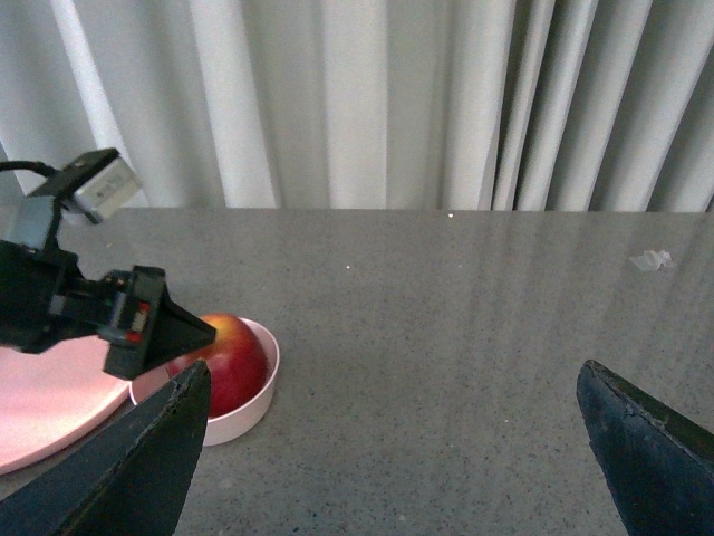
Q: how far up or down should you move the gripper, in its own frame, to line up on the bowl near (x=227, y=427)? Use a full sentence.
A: Looking through the wrist camera, the vertical separation between the gripper's forward line and the bowl is 204 millimetres down.
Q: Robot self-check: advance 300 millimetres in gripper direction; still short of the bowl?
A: no
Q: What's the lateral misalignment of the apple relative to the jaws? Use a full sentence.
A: The left/right gap between the gripper fingers and the apple measures 100 millimetres to the left.
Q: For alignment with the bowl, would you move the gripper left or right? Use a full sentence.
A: To center on the bowl, the arm must translate left.
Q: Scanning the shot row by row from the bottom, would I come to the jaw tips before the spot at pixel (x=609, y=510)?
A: No.
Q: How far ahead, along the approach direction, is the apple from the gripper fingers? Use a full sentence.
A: Moving straight along its axis, the tool tip reaches the level of the apple after 183 millimetres.
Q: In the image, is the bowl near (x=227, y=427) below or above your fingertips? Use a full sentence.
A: The bowl near (x=227, y=427) appears below the fingertips in the image.
